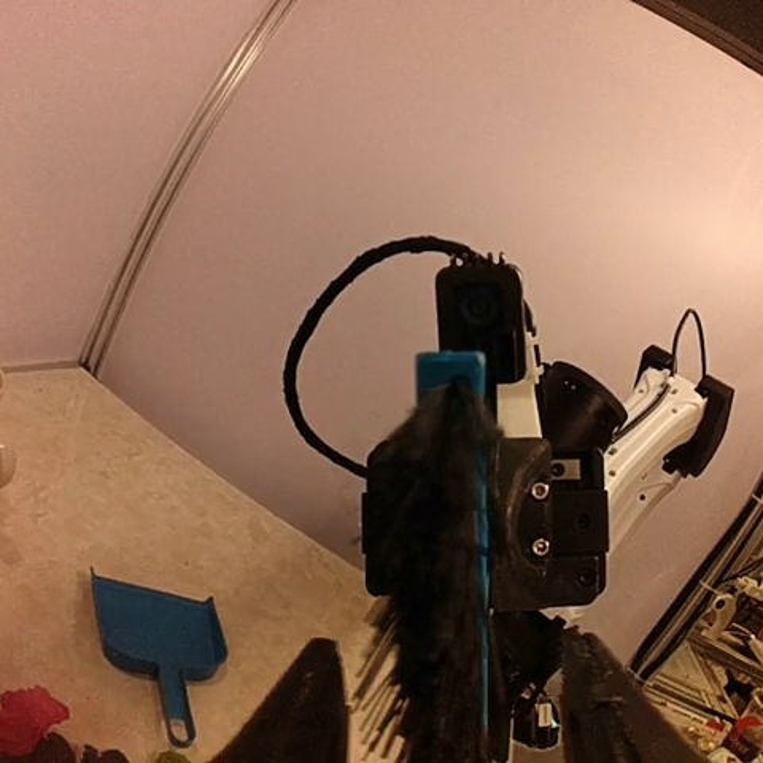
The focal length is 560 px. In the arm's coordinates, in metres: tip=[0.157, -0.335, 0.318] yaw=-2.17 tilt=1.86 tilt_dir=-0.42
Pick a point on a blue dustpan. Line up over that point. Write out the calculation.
Blue dustpan: at (164, 636)
Going straight down, the gripper lands at: (453, 660)
Offset right in the image ≈ -0.117 m
Offset up in the image ≈ 0.295 m
Image right, in the arm's axes = (cos(yaw), sin(yaw)) = (cos(-2.17), sin(-2.17)) = (-0.564, -0.826)
Image up, in the arm's axes = (-sin(yaw), cos(yaw)) = (0.826, -0.564)
Move = offset right * image right + offset up * image up = -0.117 * (-0.564, -0.826) + 0.295 * (0.826, -0.564) = (0.310, -0.070) m
Target = tip + move = (0.157, -0.335) + (0.310, -0.070) = (0.467, -0.405) m
Distance to move = sqrt(0.310^2 + (-0.070)^2) = 0.318 m
Lined up before the move (within 0.02 m)? 0.318 >= 0.02, so no
